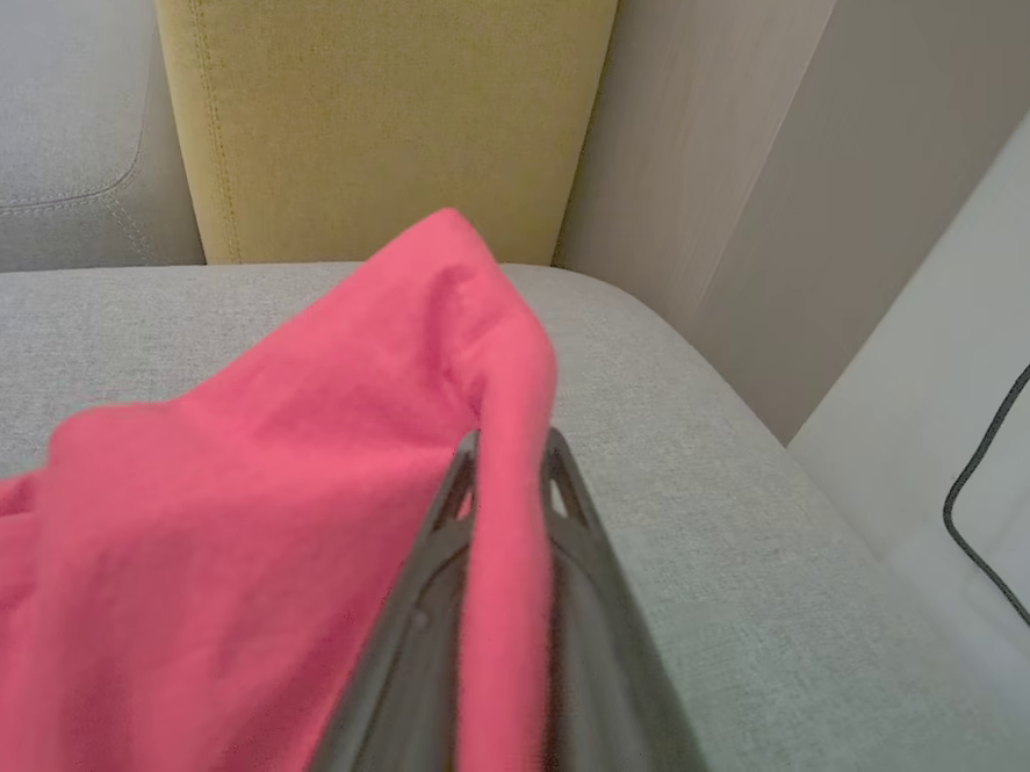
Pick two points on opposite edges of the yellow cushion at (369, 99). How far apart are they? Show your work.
True size ≈ 29.8 cm
Edge pixels: (173, 99), (592, 99)
Size in the image = 592 - 173 = 419 px
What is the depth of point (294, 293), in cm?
30.9
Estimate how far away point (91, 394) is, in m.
0.222
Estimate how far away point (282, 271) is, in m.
0.331
